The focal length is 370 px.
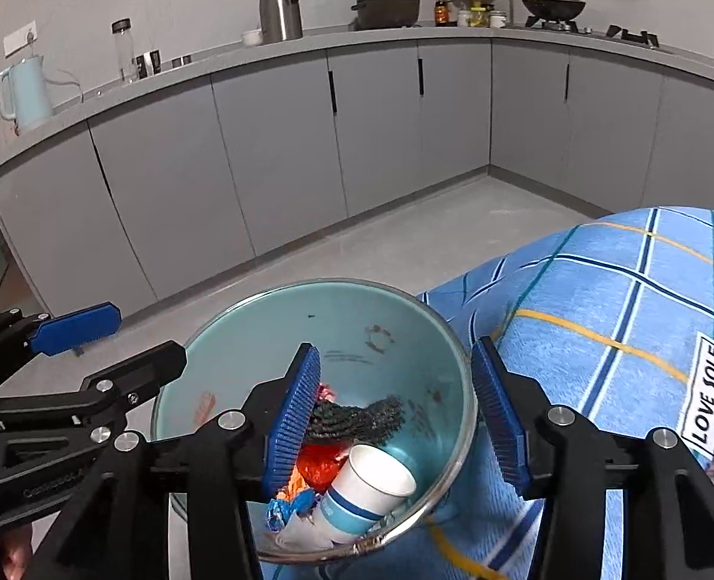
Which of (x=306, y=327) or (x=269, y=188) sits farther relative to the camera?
(x=269, y=188)

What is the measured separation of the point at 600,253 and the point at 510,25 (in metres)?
1.818

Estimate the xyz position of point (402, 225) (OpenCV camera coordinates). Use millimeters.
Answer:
(187, -267, 1506)

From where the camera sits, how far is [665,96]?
2.648ft

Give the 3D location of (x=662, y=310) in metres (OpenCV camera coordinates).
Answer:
(0.219, 0.021, 0.201)

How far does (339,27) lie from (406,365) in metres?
1.782

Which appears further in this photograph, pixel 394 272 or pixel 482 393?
pixel 394 272

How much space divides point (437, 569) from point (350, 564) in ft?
0.225

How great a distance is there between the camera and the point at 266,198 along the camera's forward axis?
120.5 cm

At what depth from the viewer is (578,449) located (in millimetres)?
62

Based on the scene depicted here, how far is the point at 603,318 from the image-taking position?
0.209 metres

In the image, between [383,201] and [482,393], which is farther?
[383,201]

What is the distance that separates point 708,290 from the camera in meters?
0.203

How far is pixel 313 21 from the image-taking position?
1.411m

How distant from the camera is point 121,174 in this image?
88.9 centimetres

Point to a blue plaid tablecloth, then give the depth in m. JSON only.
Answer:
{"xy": [665, 294], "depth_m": 0.211}

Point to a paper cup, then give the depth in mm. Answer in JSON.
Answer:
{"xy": [369, 489], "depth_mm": 275}

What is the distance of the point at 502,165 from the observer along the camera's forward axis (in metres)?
1.655

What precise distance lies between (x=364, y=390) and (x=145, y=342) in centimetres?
104.9
